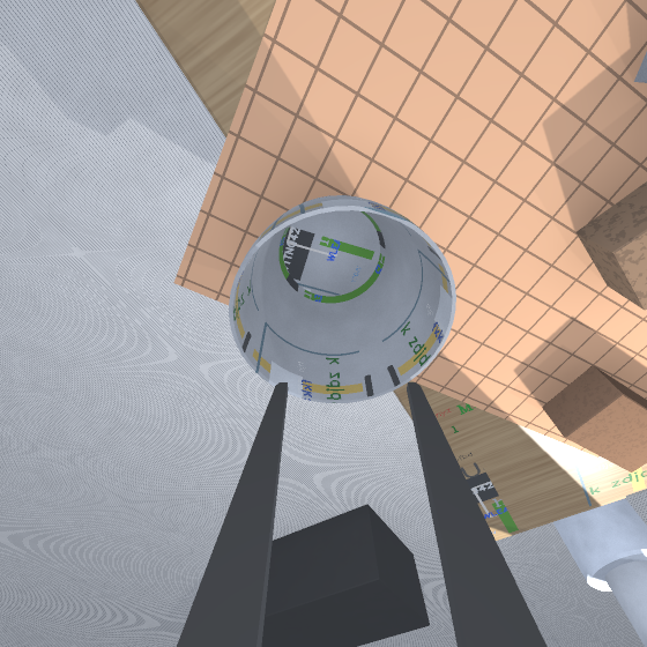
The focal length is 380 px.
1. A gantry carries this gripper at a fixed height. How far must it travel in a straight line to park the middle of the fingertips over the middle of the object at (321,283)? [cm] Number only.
0.8
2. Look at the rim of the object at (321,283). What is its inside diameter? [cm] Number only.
9.3
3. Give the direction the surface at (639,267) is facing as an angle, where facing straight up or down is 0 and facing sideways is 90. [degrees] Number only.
0
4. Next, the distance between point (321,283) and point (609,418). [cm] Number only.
22.9
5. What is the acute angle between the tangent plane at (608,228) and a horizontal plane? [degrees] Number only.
90
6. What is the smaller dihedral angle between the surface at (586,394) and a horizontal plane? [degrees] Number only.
90
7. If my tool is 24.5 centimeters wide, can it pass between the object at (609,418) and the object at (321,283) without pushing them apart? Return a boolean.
False
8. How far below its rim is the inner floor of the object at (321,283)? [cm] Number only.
7.8
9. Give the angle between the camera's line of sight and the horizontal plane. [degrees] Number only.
58
